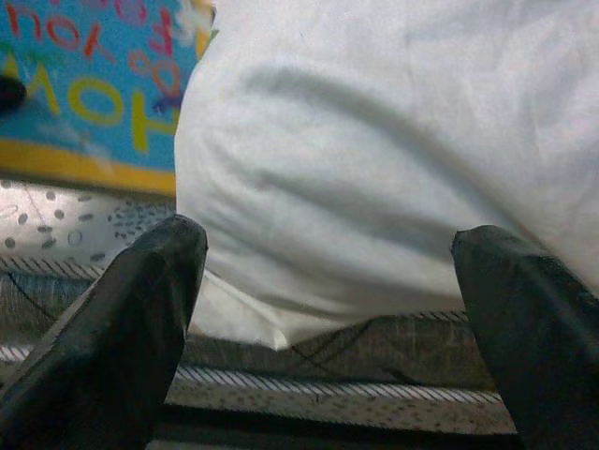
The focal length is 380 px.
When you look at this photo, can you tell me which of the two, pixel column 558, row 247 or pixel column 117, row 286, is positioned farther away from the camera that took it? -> pixel column 558, row 247
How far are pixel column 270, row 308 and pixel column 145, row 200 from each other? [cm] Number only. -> 11.7
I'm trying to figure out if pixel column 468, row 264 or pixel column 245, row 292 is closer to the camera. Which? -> pixel column 468, row 264
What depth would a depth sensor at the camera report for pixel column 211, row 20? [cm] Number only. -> 21.6
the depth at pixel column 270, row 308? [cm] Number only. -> 19.0
